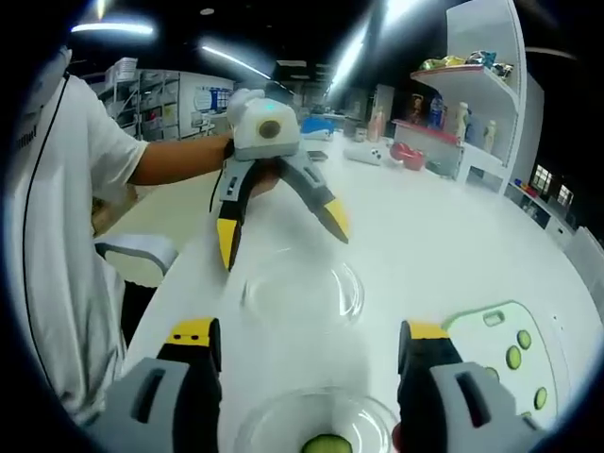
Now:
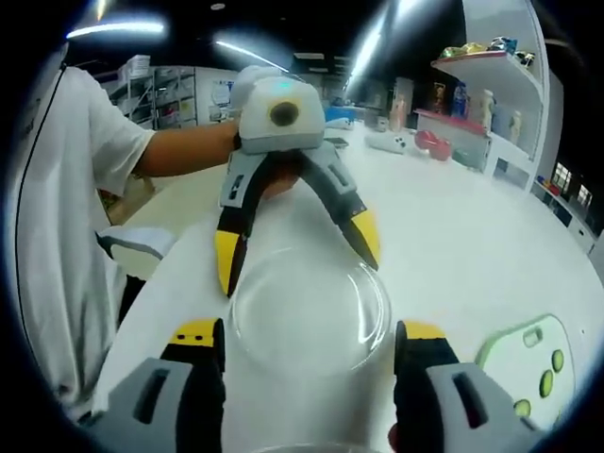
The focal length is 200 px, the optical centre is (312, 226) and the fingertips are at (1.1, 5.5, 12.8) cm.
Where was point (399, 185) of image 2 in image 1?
[373, 195]
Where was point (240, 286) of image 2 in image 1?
[238, 270]
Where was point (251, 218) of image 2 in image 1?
[243, 211]
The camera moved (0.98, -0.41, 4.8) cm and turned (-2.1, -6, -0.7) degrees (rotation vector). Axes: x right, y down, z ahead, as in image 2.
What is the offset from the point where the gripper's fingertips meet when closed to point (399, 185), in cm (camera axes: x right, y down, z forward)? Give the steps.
In image 1: (373, 195)
Lens distortion: small
Without the rotation = (373, 195) rotated by (2.1, 6, 0.7) degrees = (398, 187)
Shift in y = 187 − 185 = 2 px, too small to triangulate
Depth by eye ≈ 31.6 cm
Right of the camera ≈ 15.1 cm
Down from the camera ≈ -7.1 cm
Offset = (right, down, depth) − fingertips = (15.1, -7.1, 31.6) − (1.1, 5.5, 12.8) = (14.0, -12.6, 18.8) cm
Would closing now pinch that exact spot? no
